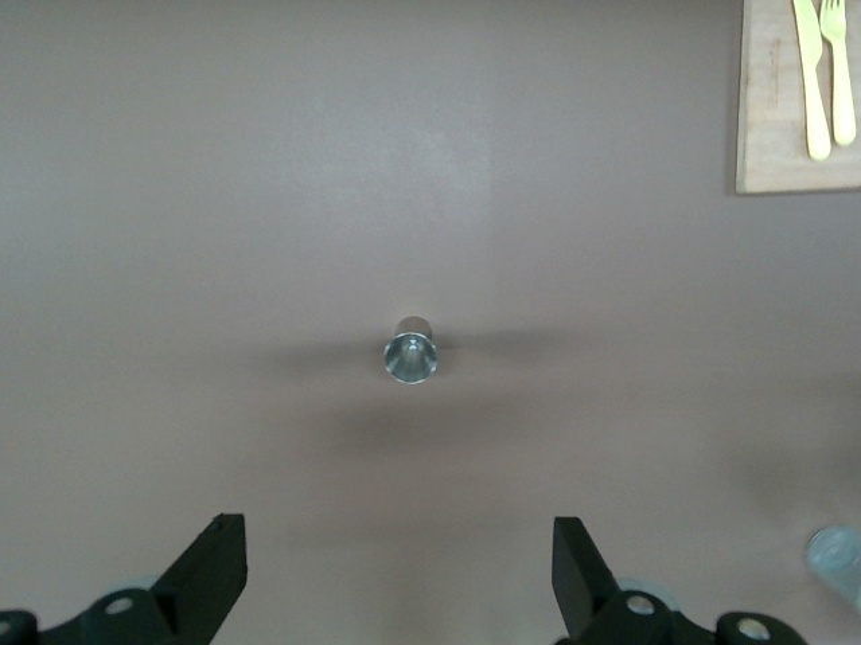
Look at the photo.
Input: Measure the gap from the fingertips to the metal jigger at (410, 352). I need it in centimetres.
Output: About 32.5 centimetres.
